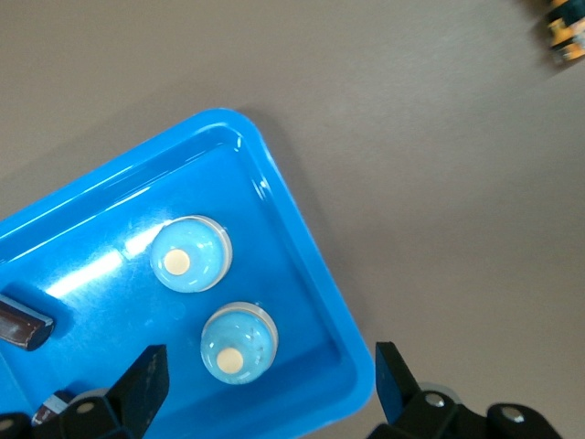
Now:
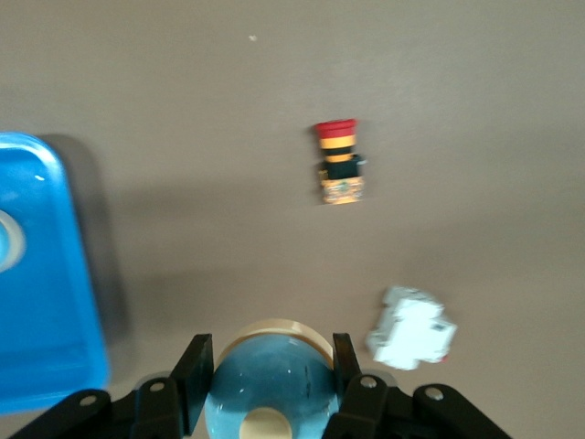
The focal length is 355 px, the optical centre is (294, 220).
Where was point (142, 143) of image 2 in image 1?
[322, 84]
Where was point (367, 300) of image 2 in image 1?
out of view
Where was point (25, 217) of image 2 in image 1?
[224, 215]
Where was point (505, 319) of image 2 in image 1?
out of view
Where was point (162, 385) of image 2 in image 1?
on the gripper
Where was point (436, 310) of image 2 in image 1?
out of view
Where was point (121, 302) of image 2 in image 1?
[351, 282]
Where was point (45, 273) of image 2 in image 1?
[261, 274]
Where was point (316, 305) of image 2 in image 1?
out of view
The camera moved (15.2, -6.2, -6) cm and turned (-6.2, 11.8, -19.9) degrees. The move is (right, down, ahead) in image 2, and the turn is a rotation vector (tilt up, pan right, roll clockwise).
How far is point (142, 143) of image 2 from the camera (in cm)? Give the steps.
Same point in image 1: (322, 84)
Lens distortion: small
Corrected for the turn = (322, 84) rotated by (6.2, -11.8, 19.9) degrees = (303, 46)
Disparity in x = 303 − 142 = 161 px
Pixels from centre = 303 − 294 = 9 px
Depth = (focal length × move right − pixels from centre × move ahead) / disparity = (355 × 15.2 − 9 × (-6)) / 161 = (5396 − (-54)) / 161 = 5450 / 161 = 33.9 cm
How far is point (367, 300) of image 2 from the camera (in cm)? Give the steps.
Same point in image 1: out of view, so can't triangulate
Depth by eye ≈ 38.9 cm
